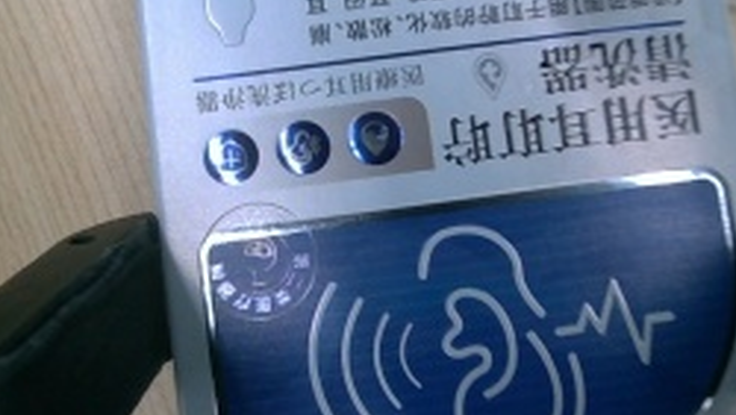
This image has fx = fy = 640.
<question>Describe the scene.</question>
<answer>A silver and blue package with Chinese and Japanese text appears upside down in front of a light wood-grain surface. Its blue panel shows a line drawing of an ear with curved sound waves and a pulse line, and three round blue icons sit above it. A black gripper finger reaches in from the left edge.</answer>
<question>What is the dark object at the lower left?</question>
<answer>A black gripper finger</answer>
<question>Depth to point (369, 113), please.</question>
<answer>9.2 centimeters</answer>
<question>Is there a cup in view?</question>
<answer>No, there is no cup in view.</answer>
